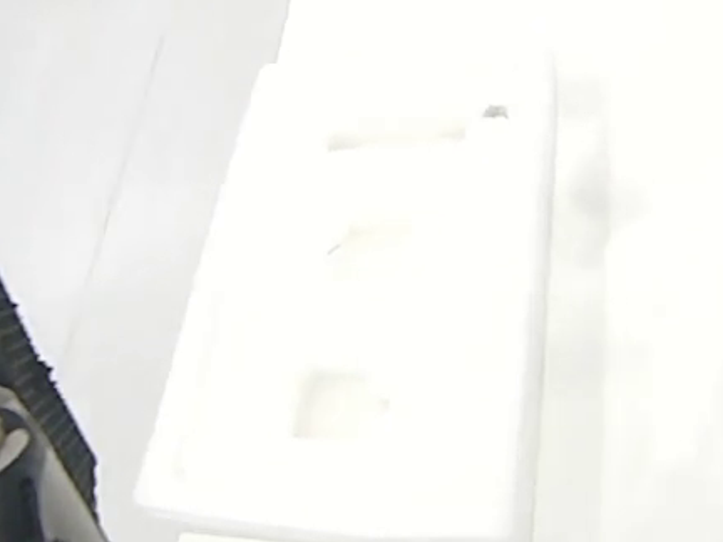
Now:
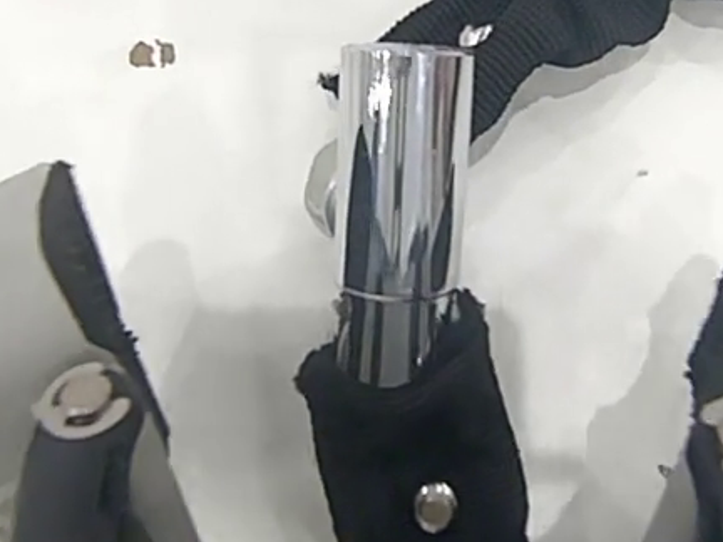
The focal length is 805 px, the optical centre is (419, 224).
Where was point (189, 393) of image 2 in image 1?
out of view
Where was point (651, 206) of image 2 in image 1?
out of view
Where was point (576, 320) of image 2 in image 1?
out of view
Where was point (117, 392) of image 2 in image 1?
on the gripper
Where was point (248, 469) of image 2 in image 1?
out of view
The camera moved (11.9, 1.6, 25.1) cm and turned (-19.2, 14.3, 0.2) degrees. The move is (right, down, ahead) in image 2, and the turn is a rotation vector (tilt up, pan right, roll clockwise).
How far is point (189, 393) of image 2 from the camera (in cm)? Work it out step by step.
In image 1: out of view, so can't triangulate
Estimated depth ~ 14.4 cm
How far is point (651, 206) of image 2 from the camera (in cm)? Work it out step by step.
In image 1: out of view, so can't triangulate
Estimated depth ~ 14.5 cm
